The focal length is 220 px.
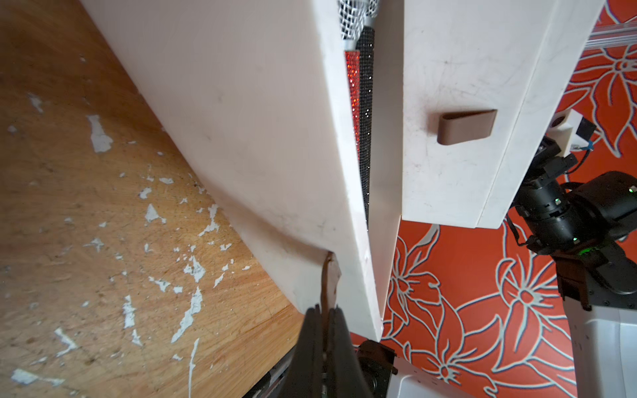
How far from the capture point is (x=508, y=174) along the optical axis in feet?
0.599

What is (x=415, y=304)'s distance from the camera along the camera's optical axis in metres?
0.669

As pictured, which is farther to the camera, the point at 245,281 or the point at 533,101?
the point at 245,281

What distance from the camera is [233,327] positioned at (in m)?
0.232

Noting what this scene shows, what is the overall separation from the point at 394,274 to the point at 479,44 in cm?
67.2

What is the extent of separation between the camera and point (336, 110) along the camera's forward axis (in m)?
0.047

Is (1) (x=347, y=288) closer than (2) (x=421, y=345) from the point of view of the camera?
Yes

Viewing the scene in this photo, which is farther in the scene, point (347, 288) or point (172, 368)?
point (172, 368)

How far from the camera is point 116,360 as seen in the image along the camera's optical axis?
14.0 centimetres

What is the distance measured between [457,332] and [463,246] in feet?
0.731

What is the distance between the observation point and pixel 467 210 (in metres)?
0.224

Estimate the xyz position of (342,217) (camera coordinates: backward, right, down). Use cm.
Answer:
(-7.0, 0.7, 0.7)

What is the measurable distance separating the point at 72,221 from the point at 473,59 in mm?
243

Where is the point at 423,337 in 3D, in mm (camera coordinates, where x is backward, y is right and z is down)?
(-652, 299, 396)

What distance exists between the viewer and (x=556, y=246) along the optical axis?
0.323 m

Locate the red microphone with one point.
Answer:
(352,89)

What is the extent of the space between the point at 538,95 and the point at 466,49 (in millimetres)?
54

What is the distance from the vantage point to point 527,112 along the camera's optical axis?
14.7 centimetres
